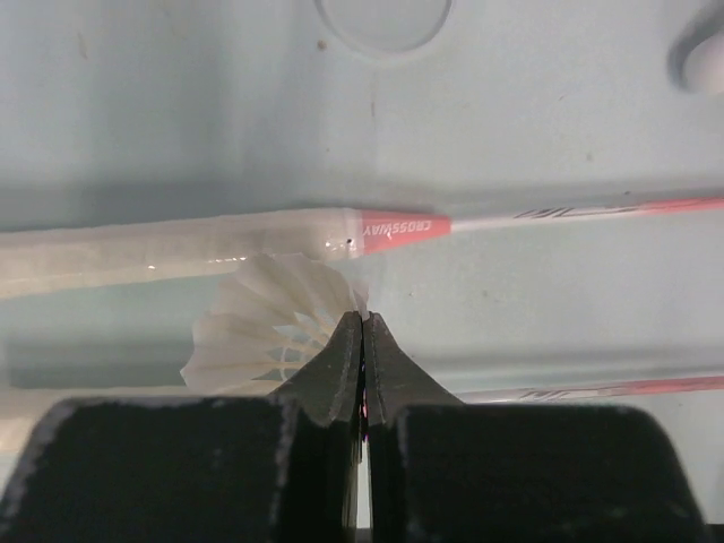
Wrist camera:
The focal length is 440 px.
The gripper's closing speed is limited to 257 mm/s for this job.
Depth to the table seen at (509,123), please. Its depth is about 8.5 inches.
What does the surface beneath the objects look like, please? Pale grey, flat and slightly marked
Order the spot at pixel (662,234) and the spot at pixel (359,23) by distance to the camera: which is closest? The spot at pixel (359,23) is closer to the camera.
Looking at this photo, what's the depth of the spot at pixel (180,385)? Looks like 8.4 inches.
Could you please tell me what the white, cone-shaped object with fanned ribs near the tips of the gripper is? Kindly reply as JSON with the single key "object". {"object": "shuttlecock"}
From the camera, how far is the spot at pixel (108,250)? That's 7.3 inches.
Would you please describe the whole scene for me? Two badminton rackets with pale grips and red and white shafts lie roughly parallel on a light, slightly marked surface. A white shuttlecock is at the tips of a dark gripper, which reaches in from the bottom of the view. Parts of a clear round item and a white rounded object show near the top edge.
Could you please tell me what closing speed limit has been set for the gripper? 257 mm/s
